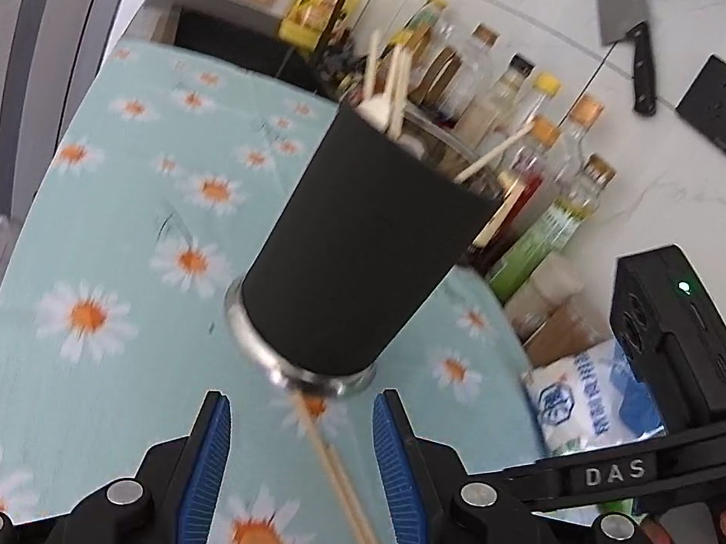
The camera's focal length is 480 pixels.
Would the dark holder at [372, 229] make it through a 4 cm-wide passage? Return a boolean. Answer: false
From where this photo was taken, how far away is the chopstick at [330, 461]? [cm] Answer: The chopstick at [330, 461] sits about 26.9 cm away.
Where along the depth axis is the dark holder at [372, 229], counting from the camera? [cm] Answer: The camera is 23.5 cm from the dark holder at [372, 229].
